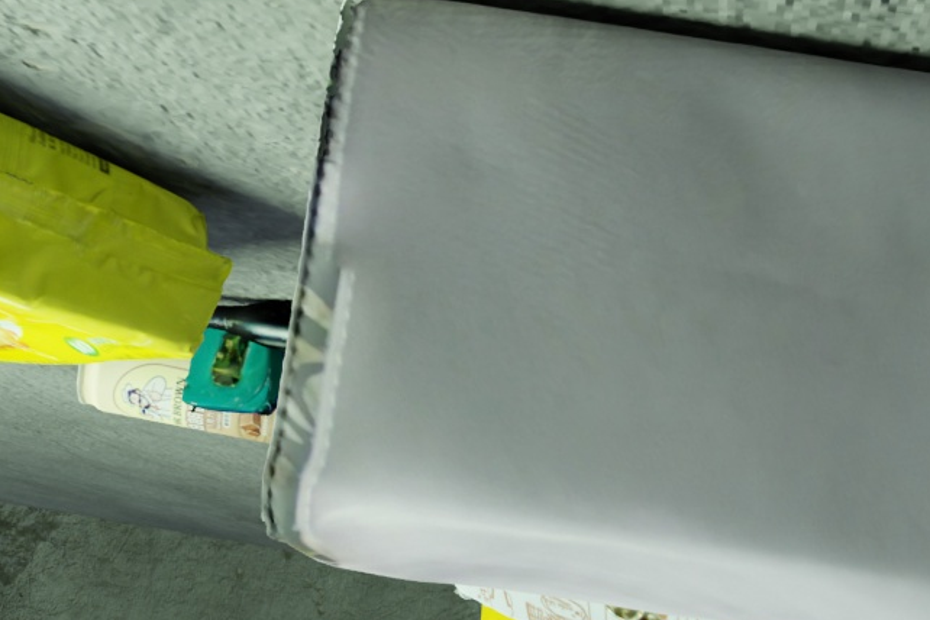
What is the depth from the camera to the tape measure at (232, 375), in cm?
71.4
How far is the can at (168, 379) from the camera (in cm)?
76.1
